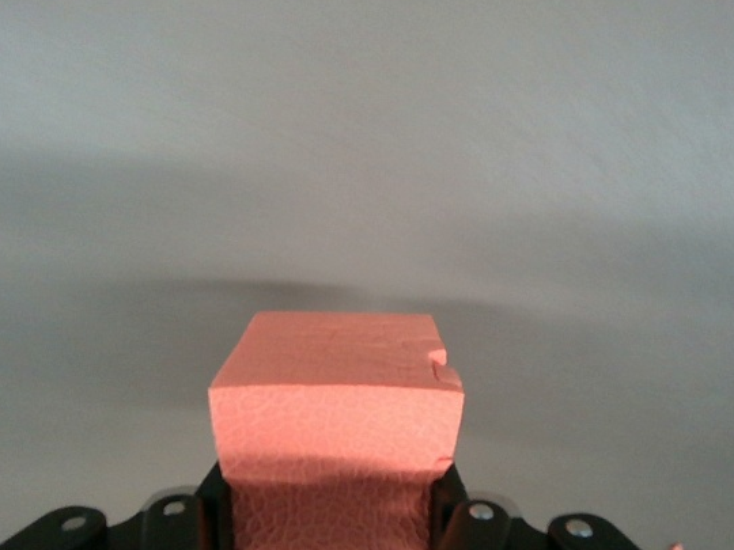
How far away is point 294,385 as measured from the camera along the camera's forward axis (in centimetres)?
12.7

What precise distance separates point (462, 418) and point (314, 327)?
13.3 centimetres

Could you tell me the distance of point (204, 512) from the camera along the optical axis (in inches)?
4.52

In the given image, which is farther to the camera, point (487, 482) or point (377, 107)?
point (487, 482)

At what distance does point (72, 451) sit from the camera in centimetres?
27.8

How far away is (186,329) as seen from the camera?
0.864ft

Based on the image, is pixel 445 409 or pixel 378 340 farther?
pixel 378 340

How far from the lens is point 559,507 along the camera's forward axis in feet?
0.921

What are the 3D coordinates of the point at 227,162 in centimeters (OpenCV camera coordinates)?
(-6.5, -5.2, 24.7)

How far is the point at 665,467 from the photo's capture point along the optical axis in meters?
0.276

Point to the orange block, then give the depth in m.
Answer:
(337, 394), 0.126 m

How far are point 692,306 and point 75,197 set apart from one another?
30.5 cm

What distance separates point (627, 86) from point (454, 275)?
0.116m

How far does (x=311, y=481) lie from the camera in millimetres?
130

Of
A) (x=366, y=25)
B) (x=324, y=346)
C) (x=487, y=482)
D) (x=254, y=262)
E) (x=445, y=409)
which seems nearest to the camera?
(x=445, y=409)

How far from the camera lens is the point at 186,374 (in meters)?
0.268

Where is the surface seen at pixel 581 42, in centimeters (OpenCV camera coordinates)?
(9.6, -10.4, 23.4)

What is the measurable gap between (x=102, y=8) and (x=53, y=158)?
0.071m
